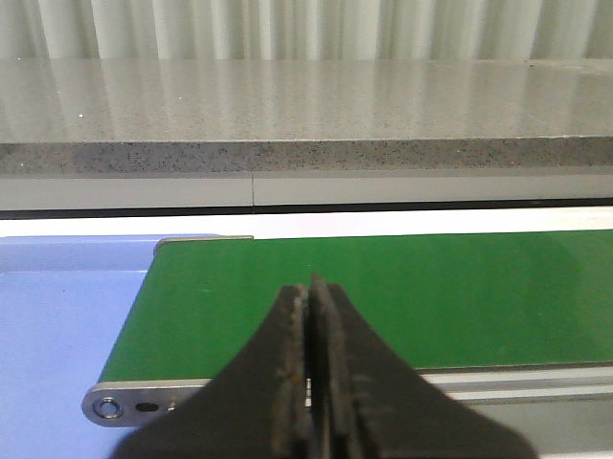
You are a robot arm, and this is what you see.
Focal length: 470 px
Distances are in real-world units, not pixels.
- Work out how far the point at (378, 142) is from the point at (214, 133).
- roughly 7.7 in
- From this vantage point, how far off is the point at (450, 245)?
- roughly 14.7 in
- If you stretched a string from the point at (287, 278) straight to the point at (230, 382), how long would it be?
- roughly 10.4 in
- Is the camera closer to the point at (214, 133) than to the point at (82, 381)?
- no
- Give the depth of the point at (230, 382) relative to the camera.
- roughly 2.9 in
